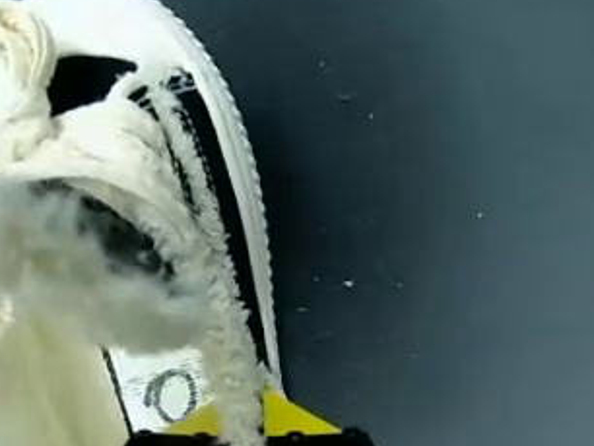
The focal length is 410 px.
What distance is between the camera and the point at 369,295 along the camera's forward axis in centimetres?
17.1

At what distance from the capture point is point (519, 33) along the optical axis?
0.176 meters

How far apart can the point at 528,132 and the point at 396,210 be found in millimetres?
85

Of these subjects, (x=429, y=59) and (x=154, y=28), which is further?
(x=429, y=59)

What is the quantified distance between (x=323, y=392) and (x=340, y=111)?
12.2cm

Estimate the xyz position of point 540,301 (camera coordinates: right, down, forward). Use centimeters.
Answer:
(12.8, 3.9, 18.2)

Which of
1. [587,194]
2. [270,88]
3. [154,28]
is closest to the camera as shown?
[154,28]

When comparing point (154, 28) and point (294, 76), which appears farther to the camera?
point (294, 76)

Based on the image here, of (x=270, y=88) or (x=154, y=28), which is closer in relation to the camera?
(x=154, y=28)

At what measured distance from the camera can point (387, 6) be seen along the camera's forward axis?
6.58 inches

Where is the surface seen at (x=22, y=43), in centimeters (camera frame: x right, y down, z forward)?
(-9.4, -6.5, 10.9)

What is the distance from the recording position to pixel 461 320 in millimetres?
177

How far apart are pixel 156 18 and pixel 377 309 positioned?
145 mm

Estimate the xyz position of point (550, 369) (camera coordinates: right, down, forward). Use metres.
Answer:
(0.145, 0.079, 0.186)

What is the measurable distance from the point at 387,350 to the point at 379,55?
130 millimetres

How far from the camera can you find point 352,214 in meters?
0.169

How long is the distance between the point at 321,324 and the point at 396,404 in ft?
0.186

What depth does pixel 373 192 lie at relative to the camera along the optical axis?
16.9 cm

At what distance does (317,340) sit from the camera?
169 millimetres

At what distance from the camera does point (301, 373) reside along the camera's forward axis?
16.9cm

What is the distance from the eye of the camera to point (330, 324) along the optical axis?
0.556 ft

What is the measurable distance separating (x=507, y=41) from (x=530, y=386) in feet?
0.594

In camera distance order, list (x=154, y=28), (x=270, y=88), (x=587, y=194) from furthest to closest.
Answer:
(x=587, y=194) > (x=270, y=88) > (x=154, y=28)
